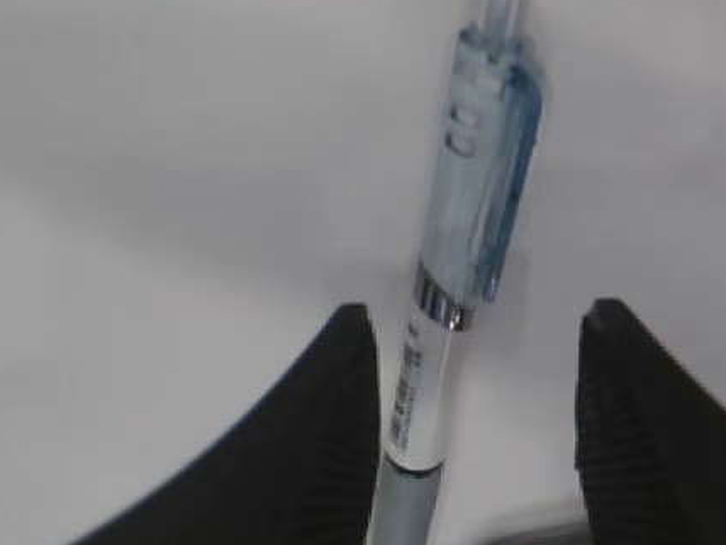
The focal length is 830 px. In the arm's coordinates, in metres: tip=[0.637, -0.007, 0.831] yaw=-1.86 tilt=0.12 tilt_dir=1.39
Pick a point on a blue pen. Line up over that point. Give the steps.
Blue pen: at (496, 97)
Where the gripper would land: (488, 231)
Error right in the picture ~ 0.001 m
Error up in the picture ~ 0.024 m
Picture right, in the arm's axes = (cos(yaw), sin(yaw)) = (cos(-1.86), sin(-1.86)) = (-0.285, -0.958)
Picture up, in the arm's axes = (-sin(yaw), cos(yaw)) = (0.958, -0.285)
Move = error right * picture right + error up * picture up = 0.001 * (-0.285, -0.958) + 0.024 * (0.958, -0.285) = (0.023, -0.008) m
Target = tip + move = (0.637, -0.007) + (0.023, -0.008) = (0.660, -0.015) m
Distance to move = sqrt(0.023**2 + (-0.008)**2) = 0.024 m
Lined up to begin with (within 0.02 m)? 0.024 >= 0.02, so no
